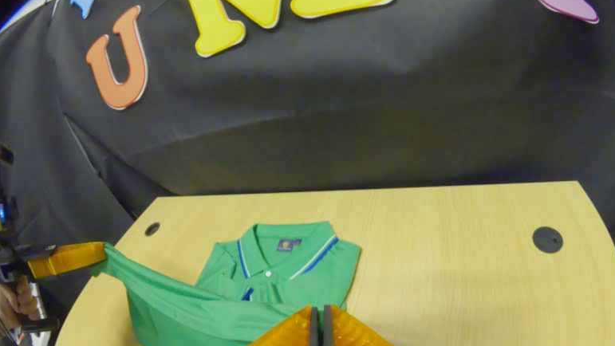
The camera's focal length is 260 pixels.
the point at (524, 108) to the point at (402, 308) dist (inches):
14.5
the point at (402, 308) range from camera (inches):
9.7
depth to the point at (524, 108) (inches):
10.6
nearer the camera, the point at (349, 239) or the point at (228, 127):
point at (349, 239)
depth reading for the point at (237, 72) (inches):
15.8
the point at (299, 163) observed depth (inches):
19.2
